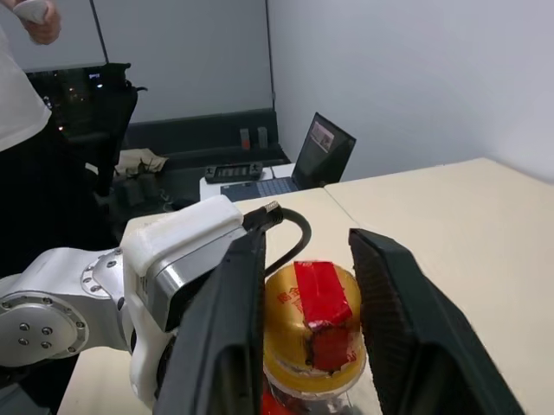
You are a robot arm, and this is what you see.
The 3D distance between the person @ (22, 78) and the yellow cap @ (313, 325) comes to 871 millimetres.
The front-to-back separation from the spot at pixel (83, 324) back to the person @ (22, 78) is 482 millimetres.
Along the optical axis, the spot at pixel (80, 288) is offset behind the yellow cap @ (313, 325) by 124 millimetres.
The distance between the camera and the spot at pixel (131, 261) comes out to 123 millimetres.
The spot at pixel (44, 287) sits 204 millimetres from the camera.
